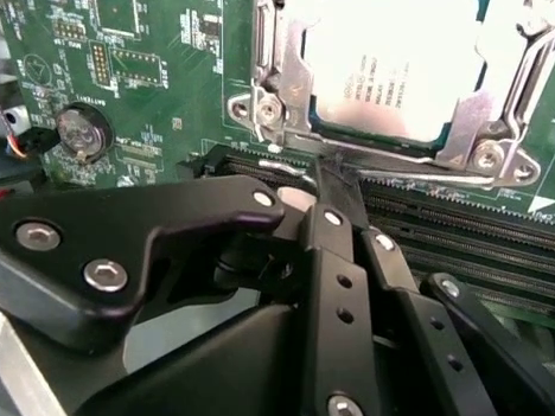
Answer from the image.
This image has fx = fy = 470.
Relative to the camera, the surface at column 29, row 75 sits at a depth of 19 centimeters.
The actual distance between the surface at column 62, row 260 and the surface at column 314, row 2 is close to 9 centimeters.
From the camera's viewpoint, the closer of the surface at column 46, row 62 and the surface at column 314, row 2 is the surface at column 314, row 2.
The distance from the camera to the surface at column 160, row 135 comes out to 18 centimeters.
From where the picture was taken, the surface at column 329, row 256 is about 10 centimeters away.
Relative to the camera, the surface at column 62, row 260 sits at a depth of 7 centimeters.
